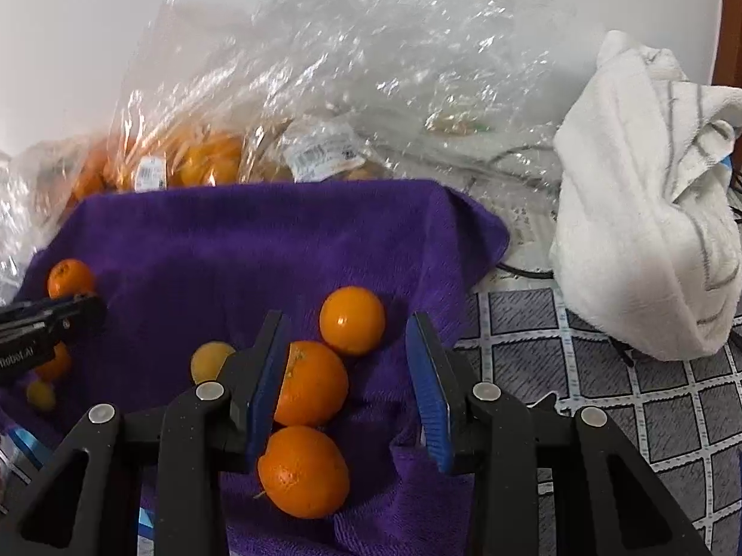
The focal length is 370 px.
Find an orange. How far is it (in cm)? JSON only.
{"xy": [353, 320], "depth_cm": 16.7}
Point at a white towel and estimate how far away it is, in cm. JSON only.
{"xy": [652, 216], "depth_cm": 12.4}
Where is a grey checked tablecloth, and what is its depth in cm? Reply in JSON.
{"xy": [640, 395], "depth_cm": 12.7}
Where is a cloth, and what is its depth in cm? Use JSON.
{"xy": [251, 240], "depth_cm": 25.2}
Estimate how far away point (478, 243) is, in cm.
20.5
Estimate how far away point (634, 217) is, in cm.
13.3
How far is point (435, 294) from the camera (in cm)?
16.6
